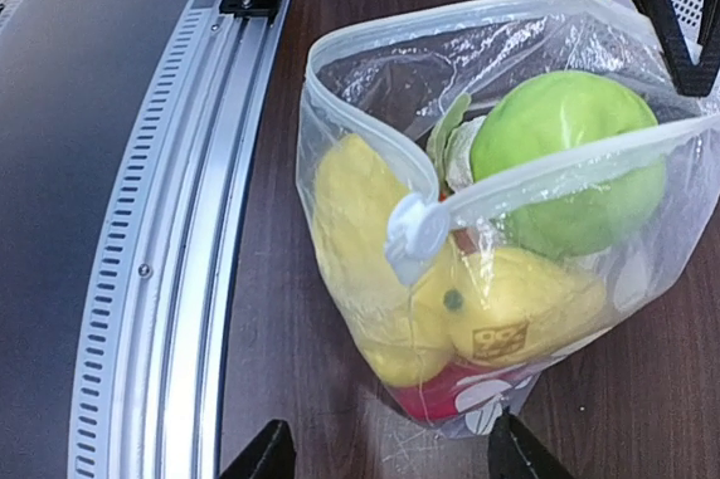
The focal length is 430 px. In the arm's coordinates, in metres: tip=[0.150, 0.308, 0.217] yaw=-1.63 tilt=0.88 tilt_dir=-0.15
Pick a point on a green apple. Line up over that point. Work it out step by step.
Green apple: pixel (560, 110)
Spot straight below the gripper: (361, 420)
Error right in the image ≈ 0.064 m
Error up in the image ≈ 0.103 m
Image right, in the arm's axes = (cos(yaw), sin(yaw)) = (cos(-1.63), sin(-1.63)) = (-0.059, -0.998)
Image up, in the arm's axes = (-sin(yaw), cos(yaw)) = (0.998, -0.059)
Move = error right × image right + error up × image up = 0.064 × (-0.059, -0.998) + 0.103 × (0.998, -0.059) = (0.099, -0.070) m
Goal = tip + move = (0.150, 0.308) + (0.099, -0.070) = (0.249, 0.238) m
Length of the move = √(0.099² + (-0.070)²) = 0.121 m
Lined up before moving (within 0.02 m)? 0.121 ≥ 0.02, so no
